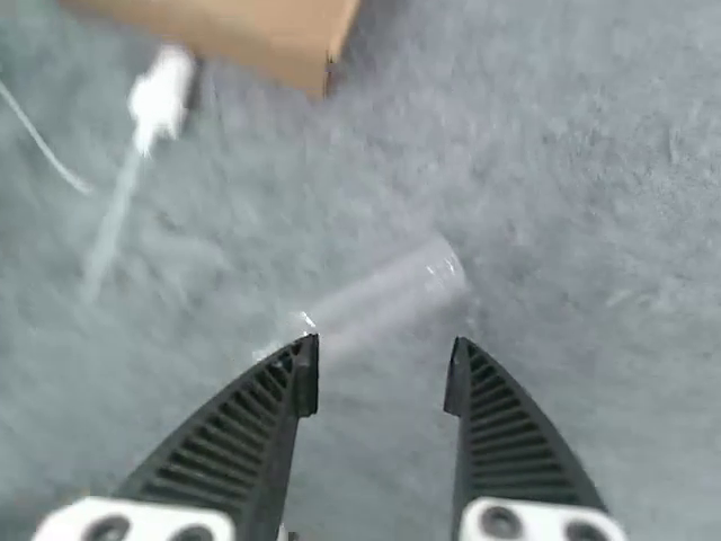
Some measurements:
How far is pixel 104,513 to the uncapped bottle at 388,295? roughly 9.0 in
Please compute the straight-line distance between pixel 118,51 and pixel 181,466. roughly 11.0 in
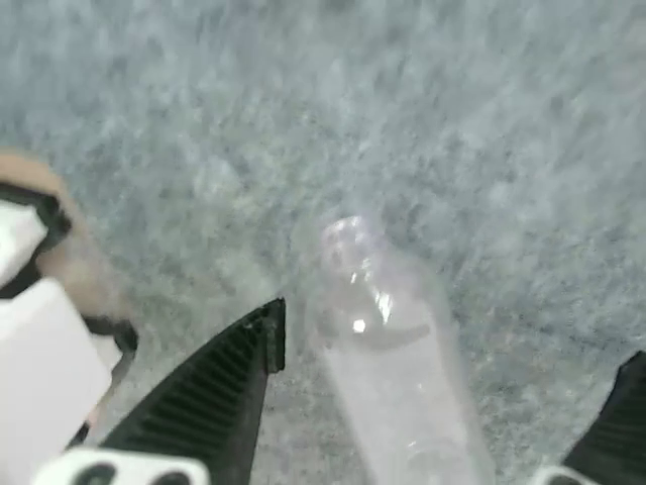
How far is pixel 177,297 to pixel 149,417? roughly 3.5 in
Please compute the straight-line distance between pixel 123,167 and pixel 409,389. roughly 5.2 in
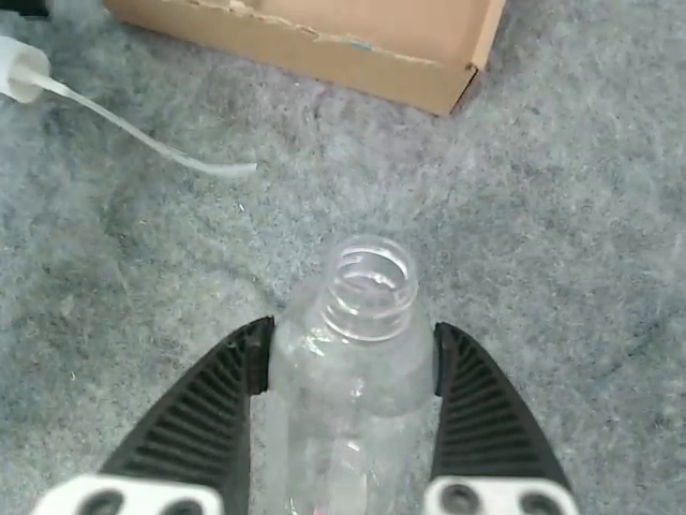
How far is pixel 301,355 to pixel 68,194? roughly 6.1 in
Please compute the straight-line distance between pixel 140,287 and pixel 566,354. roughly 7.3 in
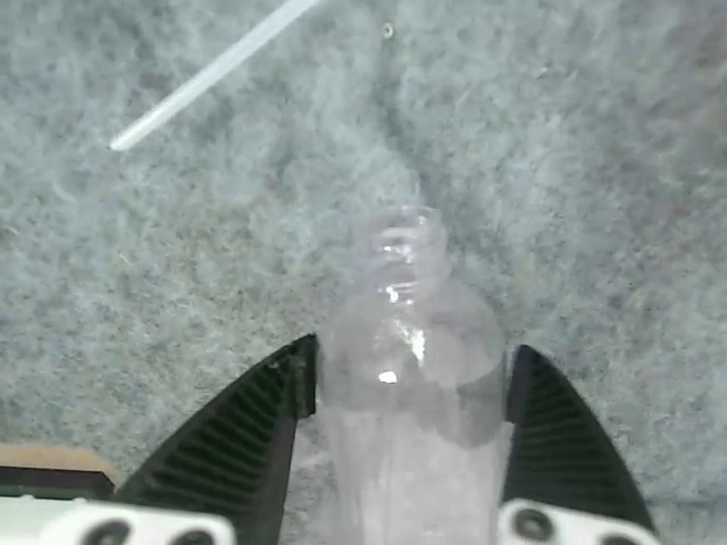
How far is the tube at 210,67 to pixel 510,355? roughly 3.8 in
Please compute the straight-line distance between pixel 628,421 and pixel 278,380. roughly 4.0 in
